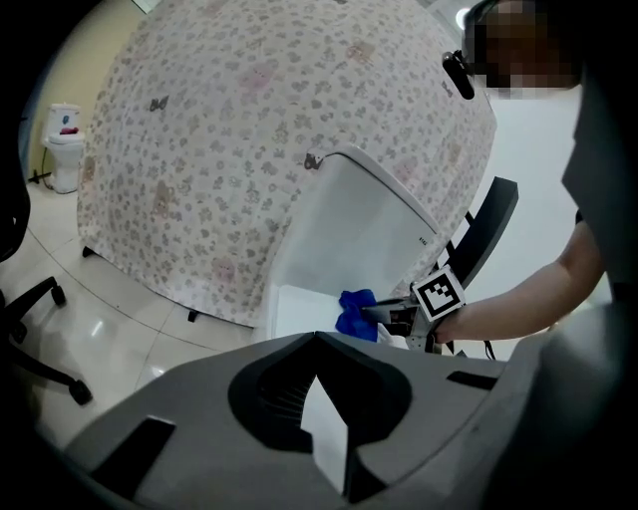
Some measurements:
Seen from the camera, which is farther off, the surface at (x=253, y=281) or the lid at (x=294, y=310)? surface at (x=253, y=281)
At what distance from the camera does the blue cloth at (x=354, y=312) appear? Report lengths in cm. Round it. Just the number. 29
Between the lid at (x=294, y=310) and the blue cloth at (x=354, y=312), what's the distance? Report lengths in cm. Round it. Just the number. 12
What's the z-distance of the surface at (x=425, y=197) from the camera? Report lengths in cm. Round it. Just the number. 57
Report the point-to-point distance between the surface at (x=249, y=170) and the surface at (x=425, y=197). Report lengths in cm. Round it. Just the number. 71
